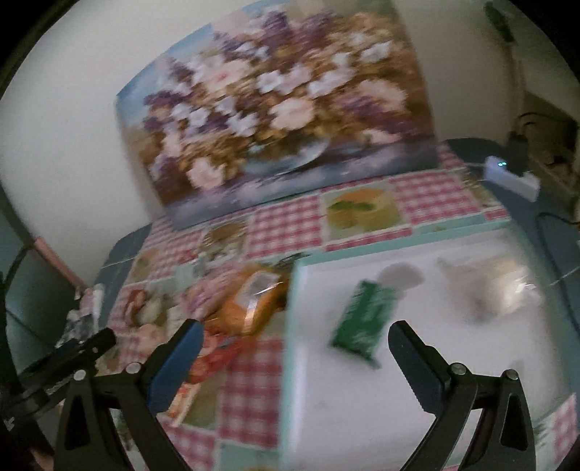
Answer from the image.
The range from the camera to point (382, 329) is 17.5 centimeters.
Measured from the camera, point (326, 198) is 36.5 centimeters away.
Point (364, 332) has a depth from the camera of 17.9 centimeters.
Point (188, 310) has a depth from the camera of 26.7 centimeters.
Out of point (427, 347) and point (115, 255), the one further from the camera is point (115, 255).
